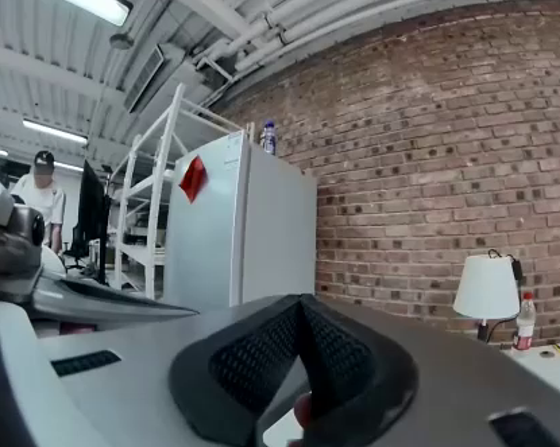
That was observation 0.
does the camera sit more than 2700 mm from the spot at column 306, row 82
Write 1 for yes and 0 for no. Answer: 0
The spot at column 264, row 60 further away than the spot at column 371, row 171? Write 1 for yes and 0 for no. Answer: 1
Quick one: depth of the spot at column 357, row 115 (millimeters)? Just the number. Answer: 979
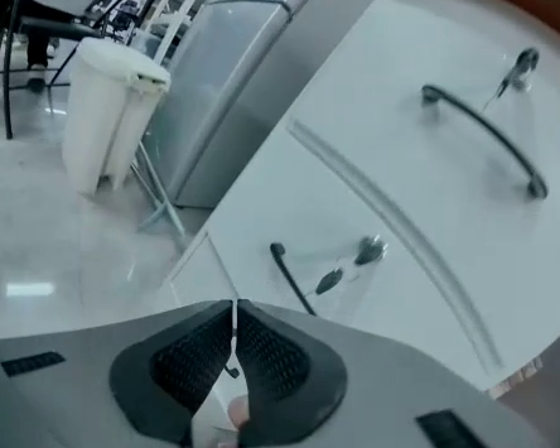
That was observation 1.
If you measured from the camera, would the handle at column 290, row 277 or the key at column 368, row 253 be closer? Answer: key
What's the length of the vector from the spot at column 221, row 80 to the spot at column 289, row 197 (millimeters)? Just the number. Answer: 385
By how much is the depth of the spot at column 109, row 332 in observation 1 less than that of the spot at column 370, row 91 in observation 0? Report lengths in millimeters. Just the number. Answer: 880
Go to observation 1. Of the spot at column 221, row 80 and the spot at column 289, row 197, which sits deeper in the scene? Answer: spot at column 221, row 80
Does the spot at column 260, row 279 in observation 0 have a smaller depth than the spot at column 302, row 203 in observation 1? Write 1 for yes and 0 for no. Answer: 0
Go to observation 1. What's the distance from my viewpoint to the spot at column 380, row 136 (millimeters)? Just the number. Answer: 140
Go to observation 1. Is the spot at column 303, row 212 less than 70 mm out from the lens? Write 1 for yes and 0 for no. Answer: 0
